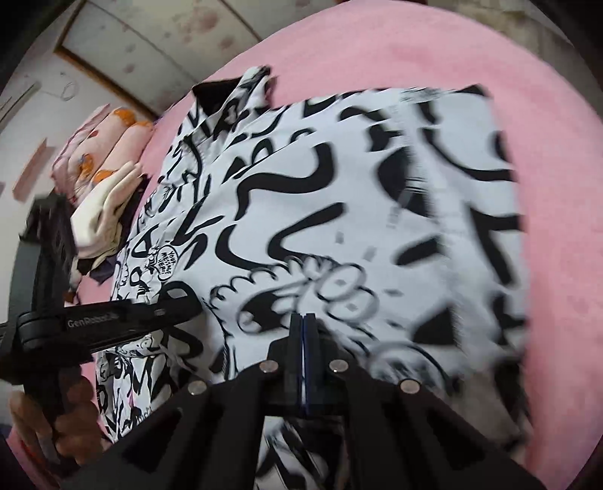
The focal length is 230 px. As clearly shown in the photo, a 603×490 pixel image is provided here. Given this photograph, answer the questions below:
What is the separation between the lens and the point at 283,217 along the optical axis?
176mm

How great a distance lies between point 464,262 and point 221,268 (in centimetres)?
17.7

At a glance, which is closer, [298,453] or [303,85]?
[298,453]

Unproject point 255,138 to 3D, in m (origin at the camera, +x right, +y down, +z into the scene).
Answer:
(-0.056, -0.143, 0.246)

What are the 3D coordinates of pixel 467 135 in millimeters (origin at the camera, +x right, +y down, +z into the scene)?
(112, -84, 111)

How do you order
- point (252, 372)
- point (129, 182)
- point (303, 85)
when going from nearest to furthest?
point (252, 372) → point (303, 85) → point (129, 182)

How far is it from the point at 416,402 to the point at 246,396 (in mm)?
55

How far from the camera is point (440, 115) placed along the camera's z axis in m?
0.130

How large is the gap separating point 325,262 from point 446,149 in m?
0.114

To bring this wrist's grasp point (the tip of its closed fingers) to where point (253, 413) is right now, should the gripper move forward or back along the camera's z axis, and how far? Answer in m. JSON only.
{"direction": "back", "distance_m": 0.073}

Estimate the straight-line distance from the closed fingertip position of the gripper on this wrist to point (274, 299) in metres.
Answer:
0.034

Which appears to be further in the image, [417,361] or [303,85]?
[303,85]

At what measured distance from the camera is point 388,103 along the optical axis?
6.54 inches

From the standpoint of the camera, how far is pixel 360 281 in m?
0.129

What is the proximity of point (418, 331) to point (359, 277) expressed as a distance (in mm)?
46

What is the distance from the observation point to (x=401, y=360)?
0.103 metres

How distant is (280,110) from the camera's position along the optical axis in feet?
0.827

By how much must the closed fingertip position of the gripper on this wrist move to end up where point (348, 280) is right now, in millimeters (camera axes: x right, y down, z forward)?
(26, -24, 4)

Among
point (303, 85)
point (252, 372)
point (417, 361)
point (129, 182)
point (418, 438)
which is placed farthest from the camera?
point (129, 182)

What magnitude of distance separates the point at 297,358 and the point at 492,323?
9.4 cm

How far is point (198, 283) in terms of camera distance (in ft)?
0.636

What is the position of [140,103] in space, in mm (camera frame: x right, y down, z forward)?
(-1712, -1639, 1577)

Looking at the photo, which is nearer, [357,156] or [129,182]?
[357,156]

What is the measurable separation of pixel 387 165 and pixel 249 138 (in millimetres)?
189

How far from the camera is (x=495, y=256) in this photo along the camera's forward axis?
0.296ft

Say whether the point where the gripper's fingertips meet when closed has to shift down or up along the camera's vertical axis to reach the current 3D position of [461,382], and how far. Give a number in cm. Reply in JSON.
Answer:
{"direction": "down", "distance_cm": 2.4}

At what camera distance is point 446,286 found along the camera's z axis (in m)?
0.101
